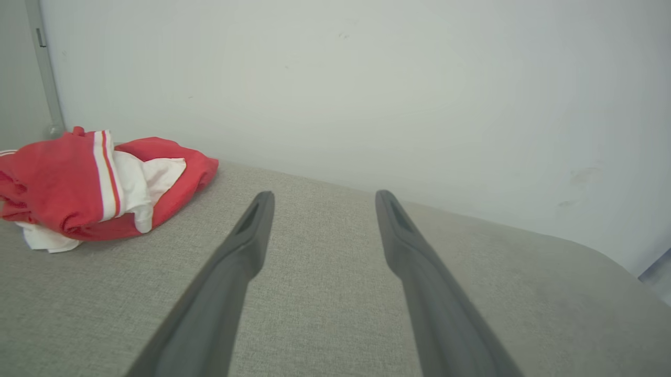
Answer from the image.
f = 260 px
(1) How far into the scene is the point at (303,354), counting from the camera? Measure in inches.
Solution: 8.1 in.
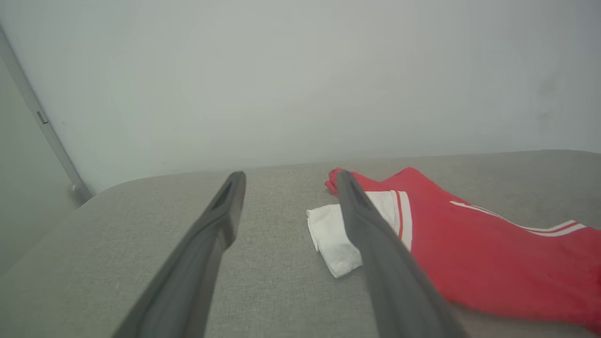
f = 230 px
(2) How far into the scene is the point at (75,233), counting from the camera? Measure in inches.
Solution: 12.8 in.
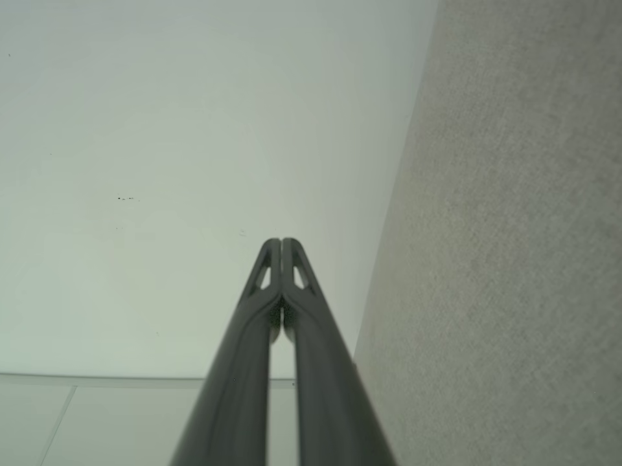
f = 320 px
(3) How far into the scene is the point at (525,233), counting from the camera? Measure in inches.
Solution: 7.2 in.
